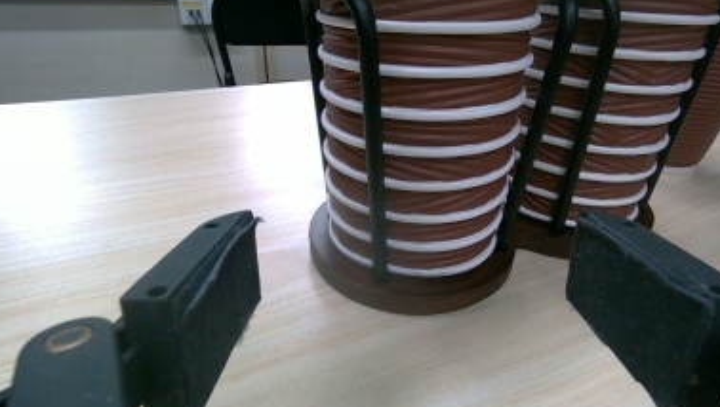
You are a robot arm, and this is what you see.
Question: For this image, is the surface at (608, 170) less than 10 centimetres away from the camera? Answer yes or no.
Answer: no

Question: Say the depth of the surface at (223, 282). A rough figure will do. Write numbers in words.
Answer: eight centimetres

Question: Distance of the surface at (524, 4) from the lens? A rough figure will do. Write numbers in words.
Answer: fourteen centimetres

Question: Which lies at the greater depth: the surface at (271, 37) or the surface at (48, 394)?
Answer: the surface at (271, 37)

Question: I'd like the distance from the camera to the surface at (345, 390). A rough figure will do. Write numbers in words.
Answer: fifteen centimetres

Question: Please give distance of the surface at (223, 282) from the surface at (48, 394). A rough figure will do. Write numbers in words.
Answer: three centimetres

